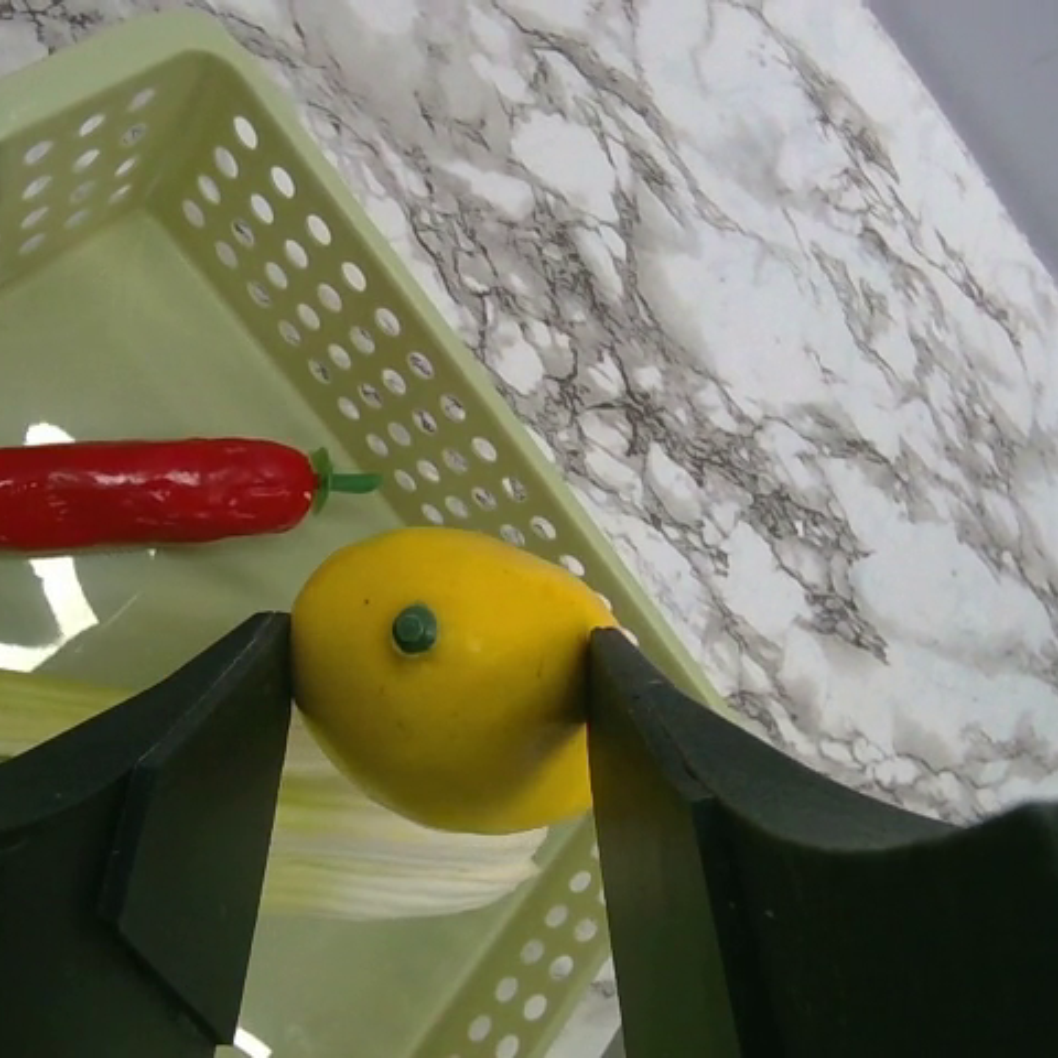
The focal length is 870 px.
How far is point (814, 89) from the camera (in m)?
0.466
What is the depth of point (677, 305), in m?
0.394
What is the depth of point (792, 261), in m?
0.439
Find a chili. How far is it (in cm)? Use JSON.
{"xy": [78, 494], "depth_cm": 23.5}
